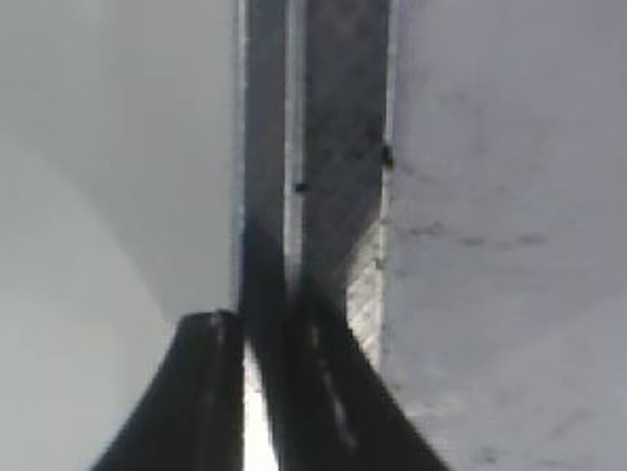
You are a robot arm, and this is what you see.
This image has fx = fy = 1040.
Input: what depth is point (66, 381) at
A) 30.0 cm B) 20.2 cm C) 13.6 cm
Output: C)
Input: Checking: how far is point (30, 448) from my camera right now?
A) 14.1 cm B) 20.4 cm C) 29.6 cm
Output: A)
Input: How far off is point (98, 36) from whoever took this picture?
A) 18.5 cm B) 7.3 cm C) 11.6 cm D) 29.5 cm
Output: C)
